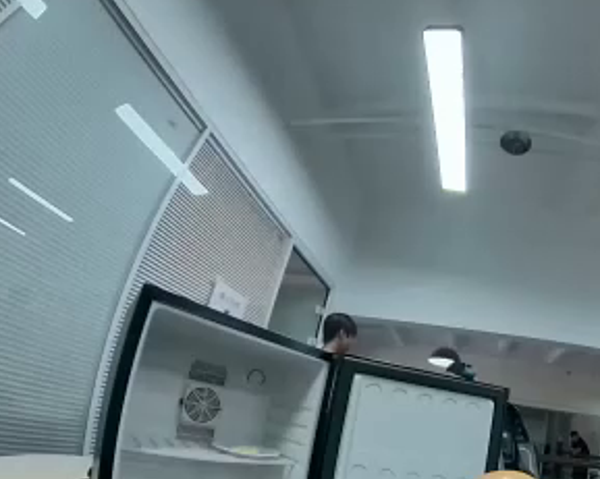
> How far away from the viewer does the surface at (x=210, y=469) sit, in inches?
24.9
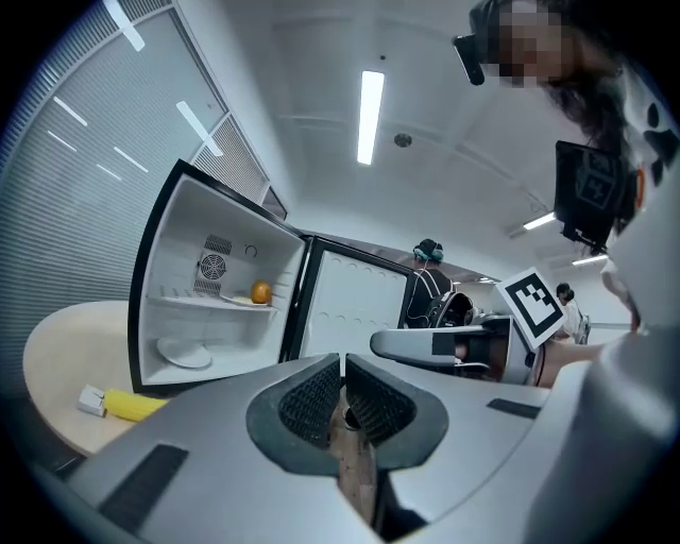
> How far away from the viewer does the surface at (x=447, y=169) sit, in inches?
89.7
